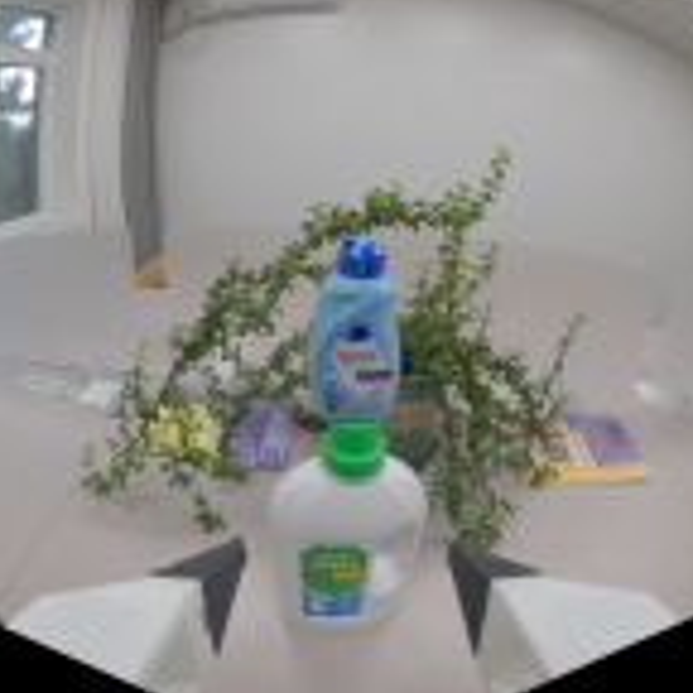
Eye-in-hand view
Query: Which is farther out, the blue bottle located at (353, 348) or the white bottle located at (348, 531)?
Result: white bottle
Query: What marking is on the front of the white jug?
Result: A green and blue label
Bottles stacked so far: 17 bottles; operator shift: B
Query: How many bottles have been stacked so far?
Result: 17 bottles
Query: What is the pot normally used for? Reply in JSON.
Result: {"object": "pot", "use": "holding a growing plant"}
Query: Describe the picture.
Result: A blue bottle is balanced on a green-capped white jug between two gripper jaws, with a trailing potted plant and some colourful packets or booklets on the table behind.
